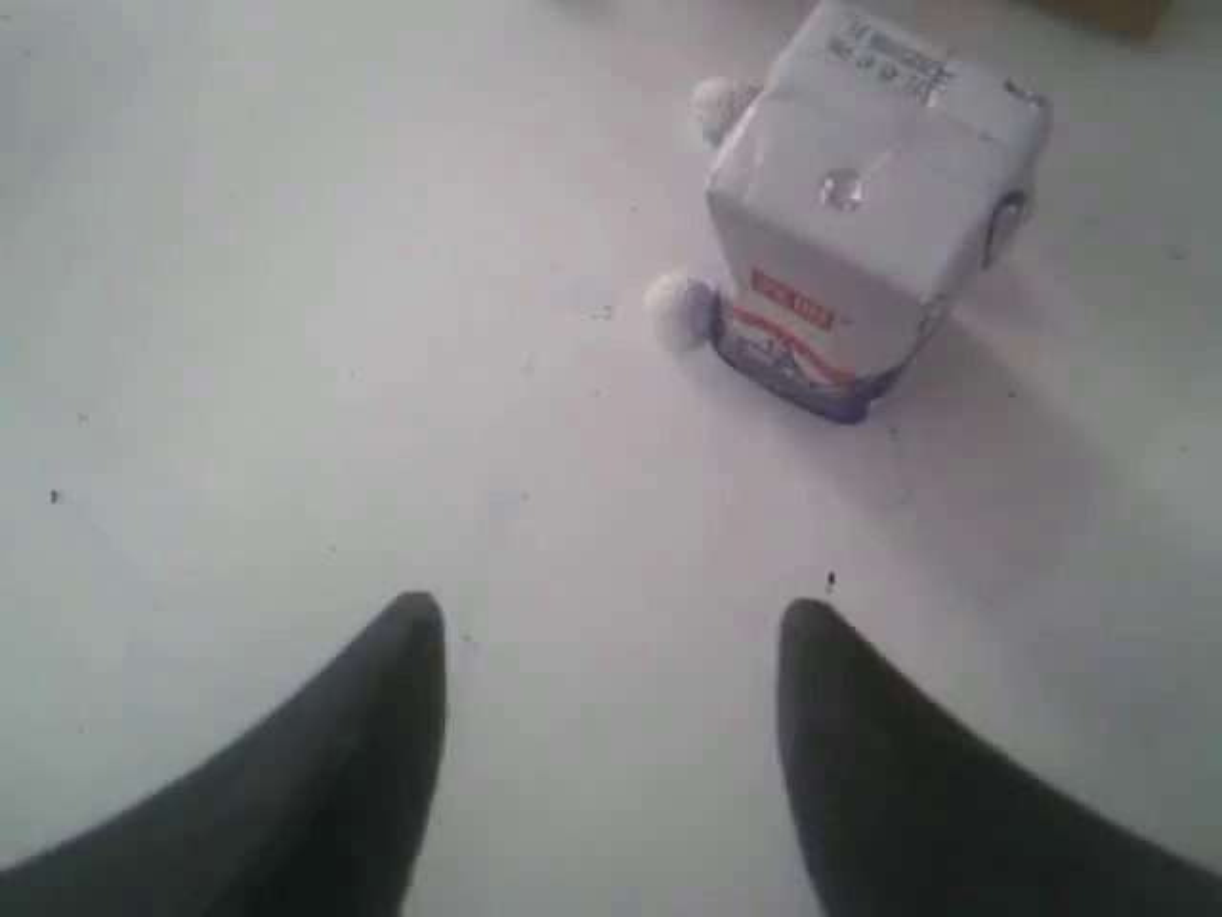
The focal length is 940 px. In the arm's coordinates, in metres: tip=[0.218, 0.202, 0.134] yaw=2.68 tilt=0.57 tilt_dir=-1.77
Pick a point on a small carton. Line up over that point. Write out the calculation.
Small carton: pixel (860, 228)
Going straight down, the gripper lands at: (676, 633)
Error right in the image ≈ 0.036 m
Error up in the image ≈ 0.066 m
Image right, in the arm's axes = (cos(yaw), sin(yaw)) = (cos(2.68), sin(2.68)) = (-0.895, 0.445)
Image up, in the arm's axes = (-sin(yaw), cos(yaw)) = (-0.445, -0.895)
Move = error right × image right + error up × image up = 0.036 × (-0.895, 0.445) + 0.066 × (-0.445, -0.895) = (-0.062, -0.043) m
Goal = tip + move = (0.218, 0.202) + (-0.062, -0.043) = (0.156, 0.159) m
Length of the move = √((-0.062)² + (-0.043)²) = 0.075 m
Lined up already (within 0.02 m)? 0.075 ≥ 0.02, so no
